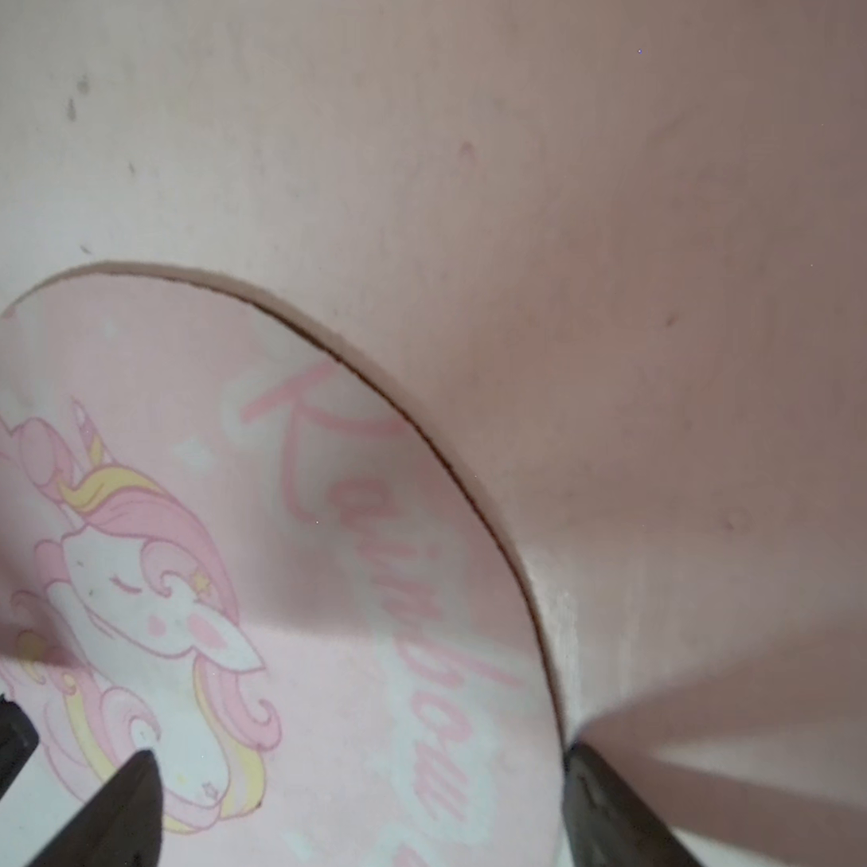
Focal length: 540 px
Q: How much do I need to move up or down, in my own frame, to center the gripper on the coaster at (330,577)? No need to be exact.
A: Up 2 centimetres.
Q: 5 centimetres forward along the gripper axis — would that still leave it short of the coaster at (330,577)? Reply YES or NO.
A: NO.
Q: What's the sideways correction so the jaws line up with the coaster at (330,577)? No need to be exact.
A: Left 1 centimetre.
